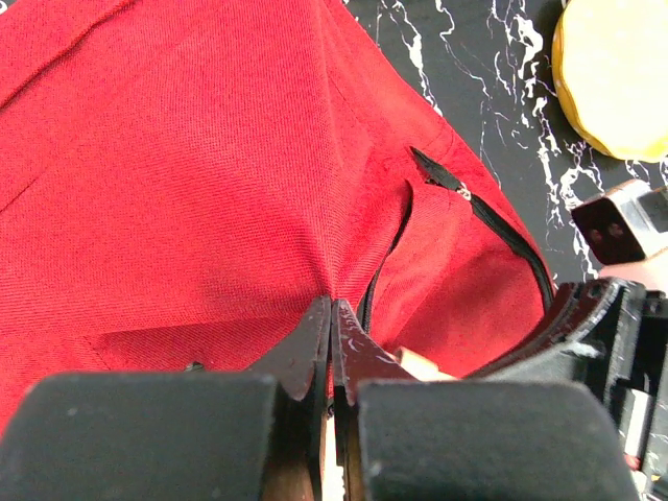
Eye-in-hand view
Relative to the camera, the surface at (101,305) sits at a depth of 6.3 inches.
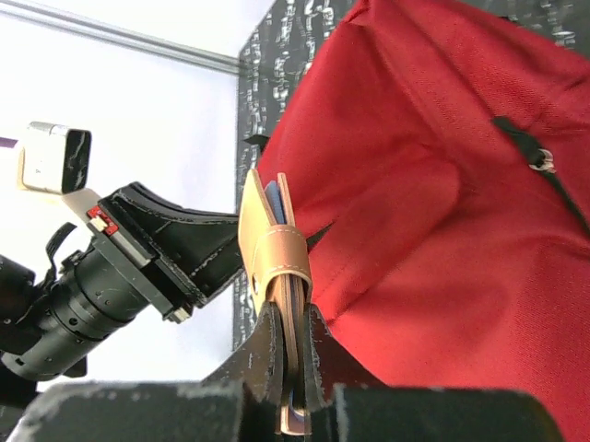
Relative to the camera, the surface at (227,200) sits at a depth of 33.1 inches.
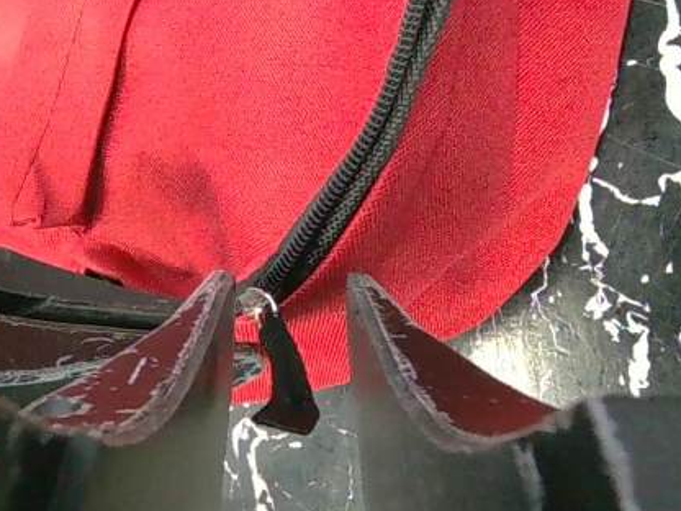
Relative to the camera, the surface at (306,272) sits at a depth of 6.2 inches.
